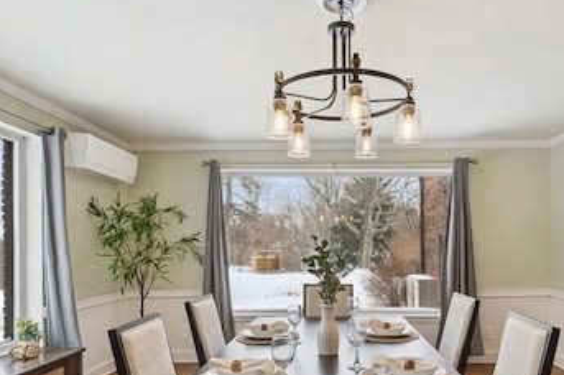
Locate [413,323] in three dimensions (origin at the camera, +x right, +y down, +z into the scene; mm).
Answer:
(1407, 1450, 5023)

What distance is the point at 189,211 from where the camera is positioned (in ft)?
17.9

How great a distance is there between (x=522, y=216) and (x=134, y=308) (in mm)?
4301

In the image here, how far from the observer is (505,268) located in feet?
16.6

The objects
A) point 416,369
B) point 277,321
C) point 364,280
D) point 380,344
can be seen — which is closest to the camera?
point 416,369

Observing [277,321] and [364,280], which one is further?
[364,280]

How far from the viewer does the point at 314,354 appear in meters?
2.27

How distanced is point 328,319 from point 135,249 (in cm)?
339

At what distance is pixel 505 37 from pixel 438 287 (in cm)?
321

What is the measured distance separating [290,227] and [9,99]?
2.86m

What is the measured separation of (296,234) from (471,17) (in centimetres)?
338

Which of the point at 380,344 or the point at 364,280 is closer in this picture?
the point at 380,344

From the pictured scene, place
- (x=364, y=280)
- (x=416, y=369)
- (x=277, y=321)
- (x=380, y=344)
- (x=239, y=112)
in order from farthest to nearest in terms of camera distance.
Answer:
1. (x=364, y=280)
2. (x=239, y=112)
3. (x=277, y=321)
4. (x=380, y=344)
5. (x=416, y=369)

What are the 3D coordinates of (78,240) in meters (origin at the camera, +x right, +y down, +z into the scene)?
(-1.75, 0.49, 4.45)

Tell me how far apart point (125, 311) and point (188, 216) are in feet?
3.96

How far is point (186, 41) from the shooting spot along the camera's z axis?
2.92m

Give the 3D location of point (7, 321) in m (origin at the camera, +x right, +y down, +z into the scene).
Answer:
(-2.04, 1.02, 3.80)

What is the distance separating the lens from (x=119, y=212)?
4.90 m

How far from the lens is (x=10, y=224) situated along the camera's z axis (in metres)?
3.90

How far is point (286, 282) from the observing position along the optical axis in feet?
17.9

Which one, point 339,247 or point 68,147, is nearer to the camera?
point 68,147

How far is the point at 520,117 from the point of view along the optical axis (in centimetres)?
430

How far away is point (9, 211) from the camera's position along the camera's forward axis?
12.8 feet
